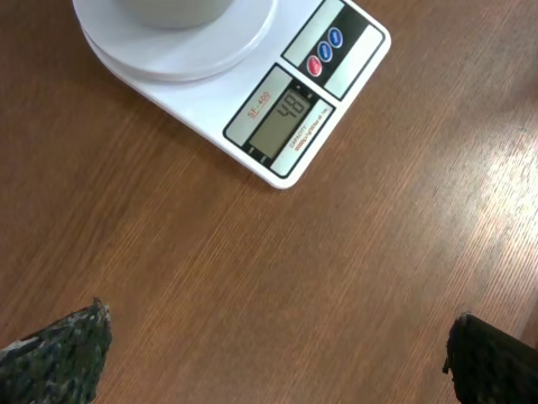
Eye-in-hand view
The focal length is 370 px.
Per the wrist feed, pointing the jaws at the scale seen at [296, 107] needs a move up.
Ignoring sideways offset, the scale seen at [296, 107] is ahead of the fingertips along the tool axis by 0.199 m.
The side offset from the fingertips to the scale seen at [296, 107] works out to 0.008 m to the right.
